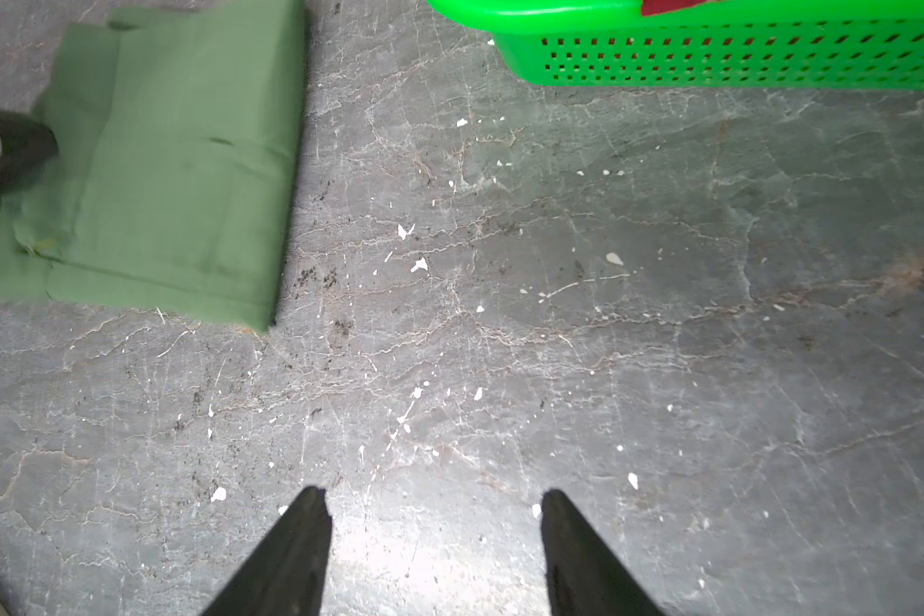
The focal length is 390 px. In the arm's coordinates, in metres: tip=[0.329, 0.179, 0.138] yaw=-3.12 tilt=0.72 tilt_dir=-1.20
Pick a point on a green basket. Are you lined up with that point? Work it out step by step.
Green basket: at (889, 36)
Where the gripper would land if lowered vertically: (507, 432)
Gap right in the image ≈ 0.156 m
Gap up in the image ≈ 0.149 m
Image right, in the arm's axes = (cos(yaw), sin(yaw)) = (cos(-3.12), sin(-3.12)) = (-1.000, -0.022)
Image up, in the arm's axes = (-sin(yaw), cos(yaw)) = (0.022, -1.000)
Move = gap right × image right + gap up × image up = 0.156 × (-1.000, -0.022) + 0.149 × (0.022, -1.000) = (-0.153, -0.152) m
Goal = tip + move = (0.329, 0.179) + (-0.153, -0.152) = (0.176, 0.027) m
Distance to move = √((-0.153)² + (-0.152)²) = 0.216 m
Lined up (within 0.02 m)? 0.216 ≥ 0.02, so no
